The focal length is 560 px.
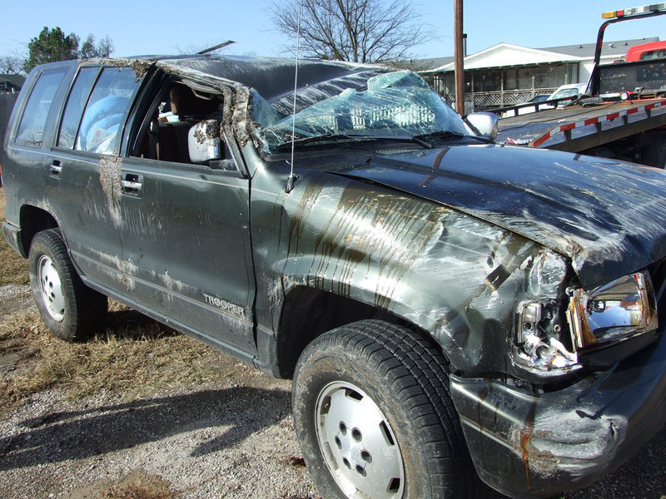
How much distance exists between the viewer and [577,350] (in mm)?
1611

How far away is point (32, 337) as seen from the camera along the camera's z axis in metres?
4.39

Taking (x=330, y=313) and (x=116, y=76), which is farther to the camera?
(x=116, y=76)

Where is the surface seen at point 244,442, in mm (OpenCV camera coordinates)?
(-452, 983, 2854)

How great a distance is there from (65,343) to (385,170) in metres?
3.07

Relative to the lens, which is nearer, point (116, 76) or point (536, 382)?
point (536, 382)

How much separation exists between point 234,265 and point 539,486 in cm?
152

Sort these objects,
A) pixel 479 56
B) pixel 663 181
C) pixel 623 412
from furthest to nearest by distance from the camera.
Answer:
pixel 479 56, pixel 663 181, pixel 623 412

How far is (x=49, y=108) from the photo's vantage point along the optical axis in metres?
3.95

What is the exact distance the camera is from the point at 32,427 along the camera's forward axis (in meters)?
3.11

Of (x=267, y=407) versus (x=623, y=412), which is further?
(x=267, y=407)

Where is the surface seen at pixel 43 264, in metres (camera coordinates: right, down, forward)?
(-2.20, 0.12, 4.25)

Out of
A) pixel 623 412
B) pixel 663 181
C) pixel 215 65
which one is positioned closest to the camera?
pixel 623 412

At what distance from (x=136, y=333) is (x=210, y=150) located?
2.23m

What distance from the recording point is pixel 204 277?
107 inches

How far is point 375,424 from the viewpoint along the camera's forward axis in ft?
6.46

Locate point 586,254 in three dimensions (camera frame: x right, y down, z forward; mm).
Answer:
(734, 13, 1621)

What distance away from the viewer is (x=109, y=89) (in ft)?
11.3

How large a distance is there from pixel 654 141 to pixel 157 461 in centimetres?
765

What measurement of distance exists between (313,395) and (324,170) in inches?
36.1

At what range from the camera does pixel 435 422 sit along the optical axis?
1.78 m

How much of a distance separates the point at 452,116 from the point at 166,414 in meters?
2.51

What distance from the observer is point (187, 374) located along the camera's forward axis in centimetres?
360
